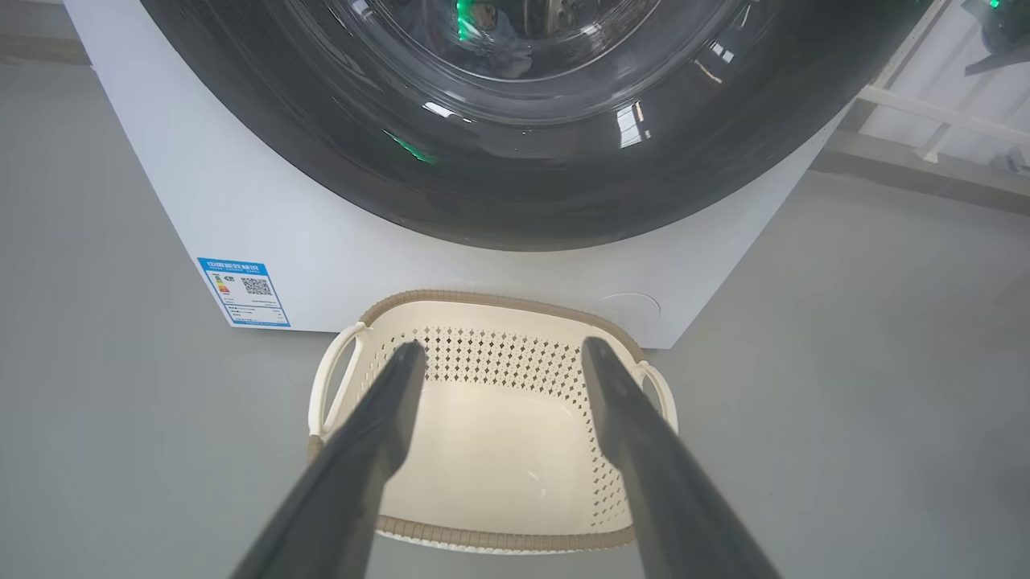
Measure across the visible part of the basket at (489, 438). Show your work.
True size ≈ 22.3 cm
Opposite edges: (474, 551), (509, 299)
Size in the image = √((509 − 474)² + (551 − 299)²) = 254 px
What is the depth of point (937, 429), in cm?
53.7
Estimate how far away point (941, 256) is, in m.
0.917
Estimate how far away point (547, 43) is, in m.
0.295
